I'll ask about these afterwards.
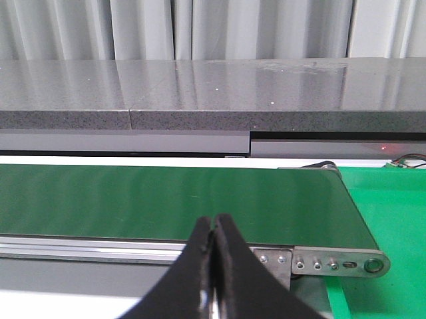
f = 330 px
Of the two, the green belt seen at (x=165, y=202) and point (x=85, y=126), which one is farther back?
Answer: point (x=85, y=126)
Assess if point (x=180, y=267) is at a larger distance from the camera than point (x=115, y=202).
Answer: nope
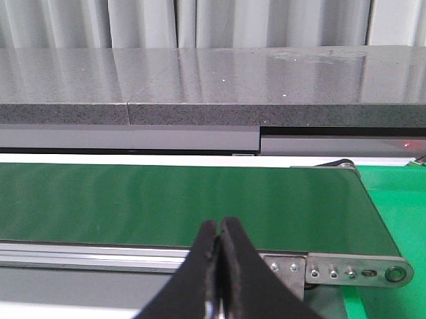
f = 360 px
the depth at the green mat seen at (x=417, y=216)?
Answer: 0.446 m
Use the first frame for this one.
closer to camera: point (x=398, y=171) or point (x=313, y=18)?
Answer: point (x=398, y=171)
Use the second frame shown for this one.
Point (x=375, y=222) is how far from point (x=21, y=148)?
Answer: 0.608 m
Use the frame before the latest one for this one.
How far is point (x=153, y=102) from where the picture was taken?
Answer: 0.644 m
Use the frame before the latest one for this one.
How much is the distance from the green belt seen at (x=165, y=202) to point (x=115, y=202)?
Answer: 0.056 m
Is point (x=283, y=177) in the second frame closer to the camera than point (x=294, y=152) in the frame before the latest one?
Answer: yep
